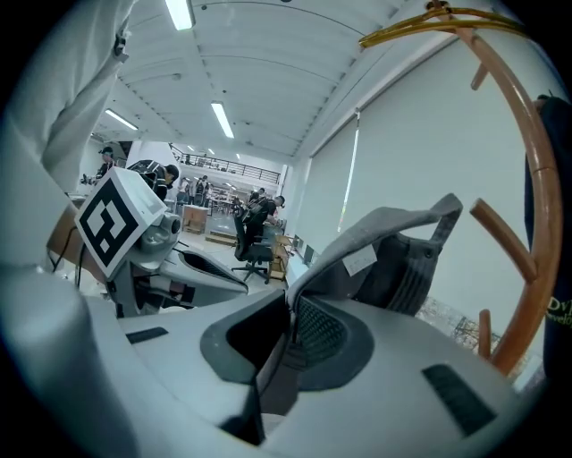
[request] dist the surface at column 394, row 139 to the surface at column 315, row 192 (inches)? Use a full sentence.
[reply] Going straight from the surface at column 394, row 139 to the surface at column 315, row 192 covers 63.5 in.
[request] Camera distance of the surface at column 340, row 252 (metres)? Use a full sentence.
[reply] The depth of the surface at column 340, row 252 is 0.094 m.
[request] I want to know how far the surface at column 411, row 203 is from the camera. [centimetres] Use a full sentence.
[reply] From where the picture was taken, the surface at column 411, row 203 is about 61.9 cm away.
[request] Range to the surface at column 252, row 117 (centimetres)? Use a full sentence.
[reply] The camera is separated from the surface at column 252, row 117 by 226.6 cm.
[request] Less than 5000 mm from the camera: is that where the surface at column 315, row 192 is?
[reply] Yes.
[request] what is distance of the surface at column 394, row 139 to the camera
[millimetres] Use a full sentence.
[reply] Looking through the camera, the surface at column 394, row 139 is about 766 mm away.
